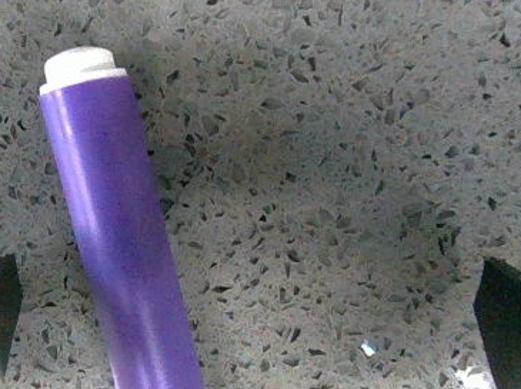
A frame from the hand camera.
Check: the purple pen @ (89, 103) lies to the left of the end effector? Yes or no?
Yes

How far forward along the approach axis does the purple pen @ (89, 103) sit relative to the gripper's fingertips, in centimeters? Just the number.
0.6

